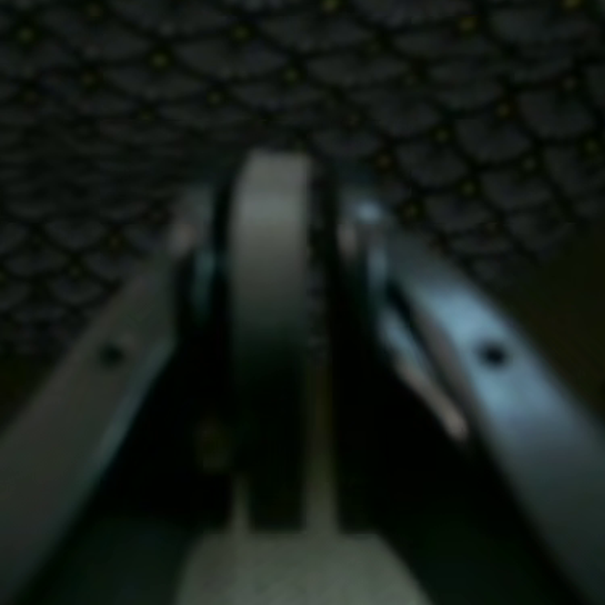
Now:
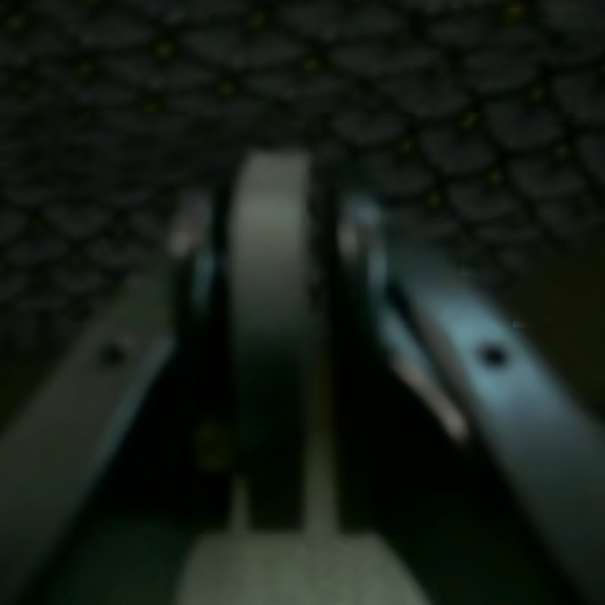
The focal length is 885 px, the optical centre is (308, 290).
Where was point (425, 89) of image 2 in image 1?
[400, 107]
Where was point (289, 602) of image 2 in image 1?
out of view
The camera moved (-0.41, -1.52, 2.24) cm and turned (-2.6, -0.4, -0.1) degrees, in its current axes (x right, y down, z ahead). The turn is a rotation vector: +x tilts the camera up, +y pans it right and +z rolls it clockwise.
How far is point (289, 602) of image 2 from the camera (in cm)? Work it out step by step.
Match in image 1: out of view, so can't triangulate
Estimated depth ~ 80.7 cm
